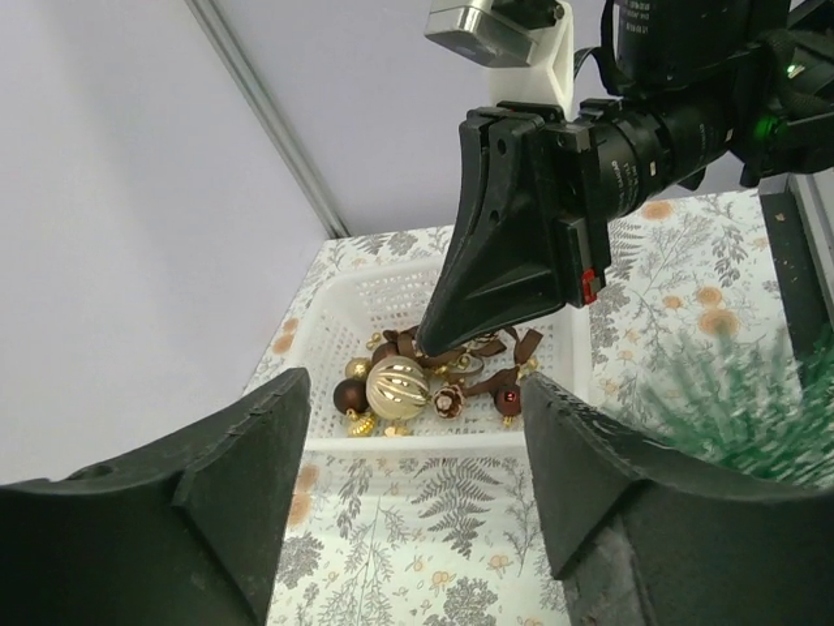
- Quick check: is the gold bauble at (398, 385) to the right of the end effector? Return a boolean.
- False
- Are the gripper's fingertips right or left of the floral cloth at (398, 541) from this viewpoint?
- Right.
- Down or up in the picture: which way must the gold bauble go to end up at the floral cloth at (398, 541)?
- Down.
